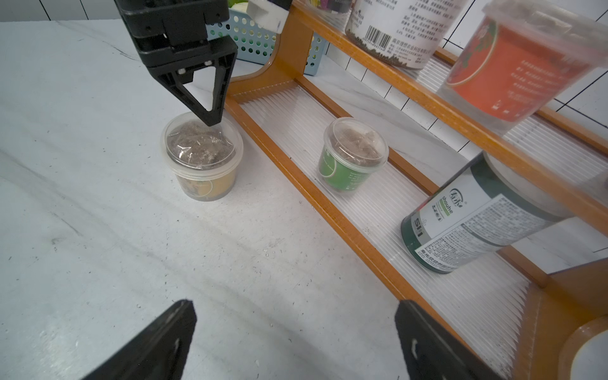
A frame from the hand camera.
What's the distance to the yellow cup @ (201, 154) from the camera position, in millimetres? about 212 mm
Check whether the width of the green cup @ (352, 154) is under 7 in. yes
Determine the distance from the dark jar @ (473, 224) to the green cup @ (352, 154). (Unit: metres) about 0.126 m
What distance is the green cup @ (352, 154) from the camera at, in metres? about 0.237 m
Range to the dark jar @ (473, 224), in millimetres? about 191 mm
